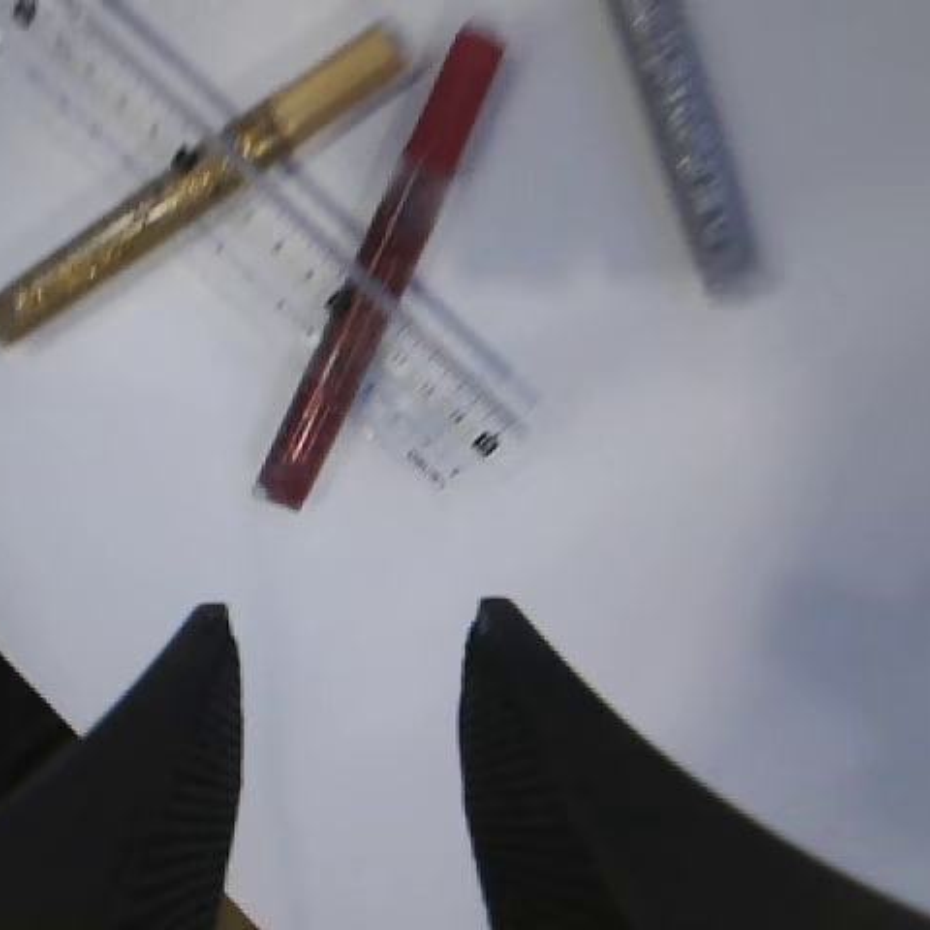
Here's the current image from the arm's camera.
Up or down from the gripper's aim in the wrist cam: how far to the gold glue pen near (186,185)?
A) down: 3.2 centimeters B) up: 3.2 centimeters
Answer: B
Does the end effector have to travel left to line up with the silver glue pen near (684,136)?
A) Yes B) No
Answer: B
Estimate the distance from the camera to the gold glue pen near (186,185).
A) 22.8 centimeters B) 48.0 centimeters
Answer: A
Should the jaws be shifted right to match up with the gold glue pen near (186,185)?
A) Yes B) No
Answer: B
